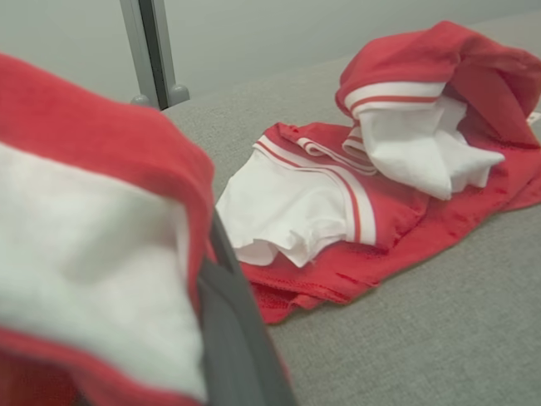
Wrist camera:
Okay, the surface at (410, 20) versus the surface at (374, 243): which one's closer to the camera? Reply in plain English.
=> Between the surface at (410, 20) and the surface at (374, 243), the lens is nearest to the surface at (374, 243).
Which one's nearer, the surface at (378, 177) or the surface at (400, 325)? Reply in plain English.
=> Checking the surface at (378, 177) against the surface at (400, 325), the one with less depth is the surface at (400, 325).
What's the z-distance of the surface at (469, 324) from the camera? Reply in plain English.
=> The camera's distance to the surface at (469, 324) comes out to 9.6 inches.
